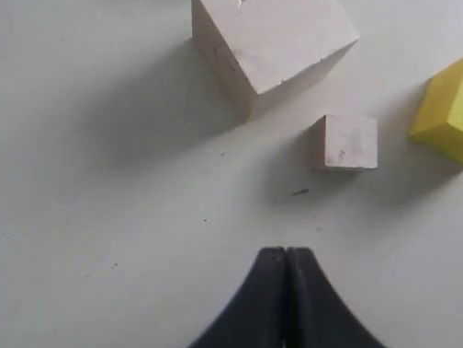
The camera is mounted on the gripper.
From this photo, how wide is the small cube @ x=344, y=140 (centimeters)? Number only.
4.8
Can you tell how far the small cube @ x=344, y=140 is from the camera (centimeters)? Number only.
33.2
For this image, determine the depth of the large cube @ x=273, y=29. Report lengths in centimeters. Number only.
28.9
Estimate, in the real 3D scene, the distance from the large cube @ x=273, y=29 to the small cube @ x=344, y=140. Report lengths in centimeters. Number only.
9.6
